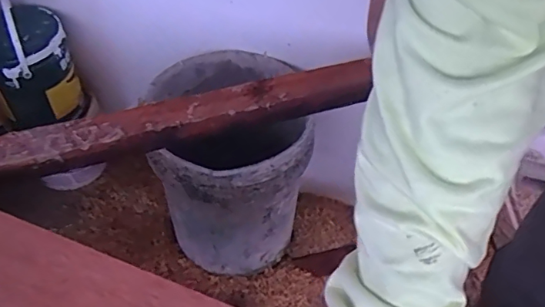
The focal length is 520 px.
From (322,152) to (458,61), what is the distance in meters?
0.774

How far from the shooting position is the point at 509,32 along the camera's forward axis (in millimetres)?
264

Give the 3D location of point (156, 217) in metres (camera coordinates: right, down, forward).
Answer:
(-0.263, 0.146, 1.180)

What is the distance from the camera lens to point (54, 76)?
1.002 metres

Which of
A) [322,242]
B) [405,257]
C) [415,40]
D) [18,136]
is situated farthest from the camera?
[322,242]

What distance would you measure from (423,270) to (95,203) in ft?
3.421

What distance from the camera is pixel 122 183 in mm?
1246

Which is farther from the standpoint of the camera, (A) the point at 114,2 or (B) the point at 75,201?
(B) the point at 75,201

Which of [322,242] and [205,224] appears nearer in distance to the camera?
[205,224]

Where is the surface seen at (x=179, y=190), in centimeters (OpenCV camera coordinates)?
(-15.3, 6.0, 85.5)

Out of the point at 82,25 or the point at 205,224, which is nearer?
the point at 205,224

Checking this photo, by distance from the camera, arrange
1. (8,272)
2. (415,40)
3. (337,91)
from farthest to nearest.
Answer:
(337,91) > (8,272) > (415,40)

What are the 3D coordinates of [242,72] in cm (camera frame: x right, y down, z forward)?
(-6.0, -15.9, 101.7)

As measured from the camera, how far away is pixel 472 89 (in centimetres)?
26.6

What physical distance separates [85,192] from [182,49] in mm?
407

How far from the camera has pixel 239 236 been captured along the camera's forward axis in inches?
37.41

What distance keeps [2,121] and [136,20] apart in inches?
14.53

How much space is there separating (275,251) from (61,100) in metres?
0.536

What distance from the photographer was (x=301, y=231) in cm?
117.1

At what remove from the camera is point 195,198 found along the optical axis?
851mm

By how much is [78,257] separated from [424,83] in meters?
0.394

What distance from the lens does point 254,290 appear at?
1.067m

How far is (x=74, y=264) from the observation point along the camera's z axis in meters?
0.513
